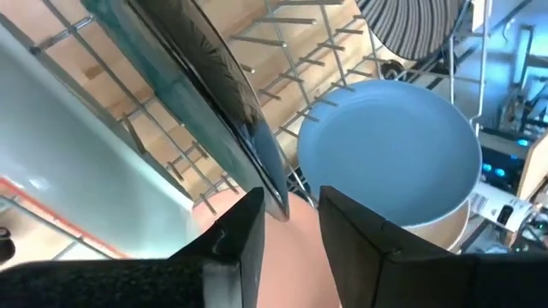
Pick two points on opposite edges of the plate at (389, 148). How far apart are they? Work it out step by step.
Physical span ≈ 19.6 cm
Edge pixels: (304, 120), (477, 179)
Span in pixels = √((477 − 304)² + (179 − 120)²) = 183 px
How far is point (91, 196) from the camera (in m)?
0.082
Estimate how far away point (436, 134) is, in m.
0.333
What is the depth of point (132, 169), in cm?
10.3
